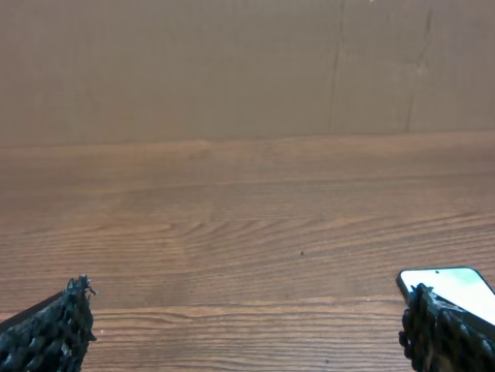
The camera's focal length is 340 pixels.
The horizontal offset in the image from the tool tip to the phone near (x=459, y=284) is 187 millimetres right.
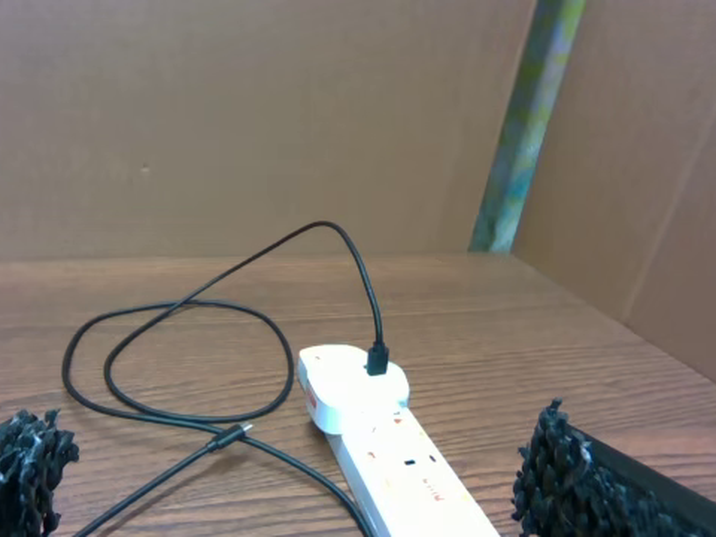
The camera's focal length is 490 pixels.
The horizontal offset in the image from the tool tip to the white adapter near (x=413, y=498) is 68 millimetres right.
